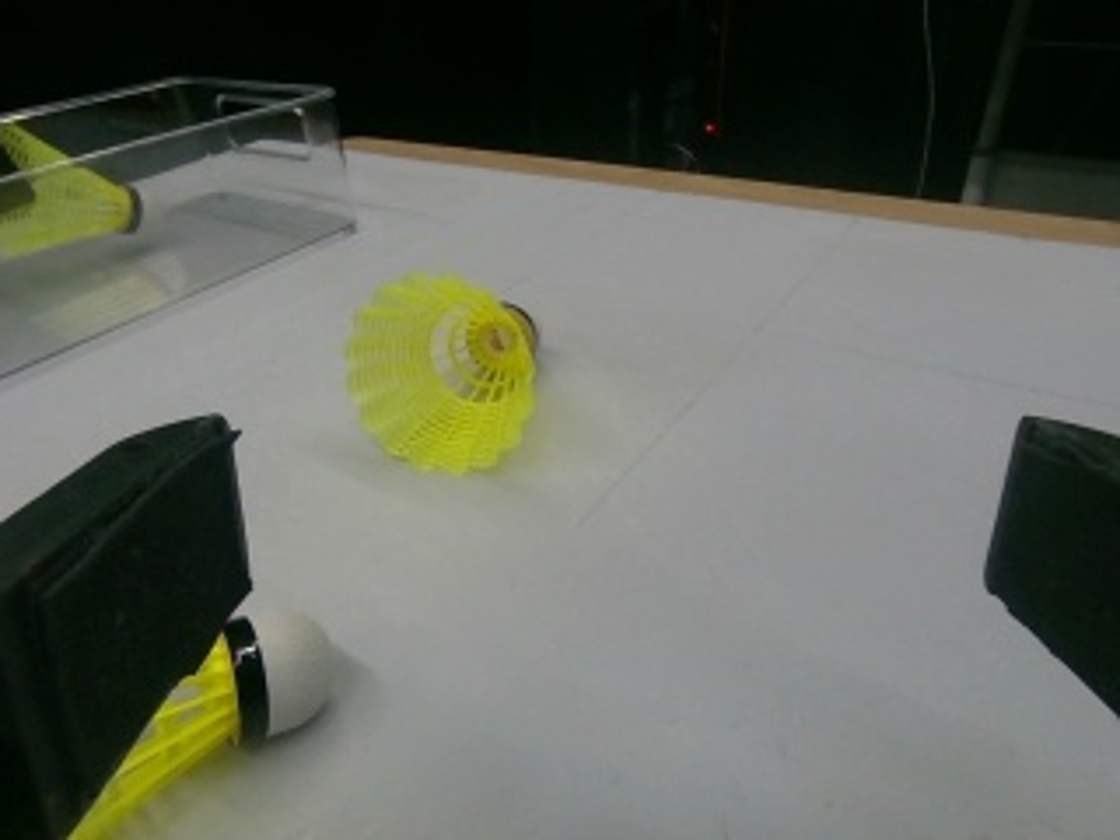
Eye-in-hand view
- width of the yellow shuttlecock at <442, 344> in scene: 6 centimeters
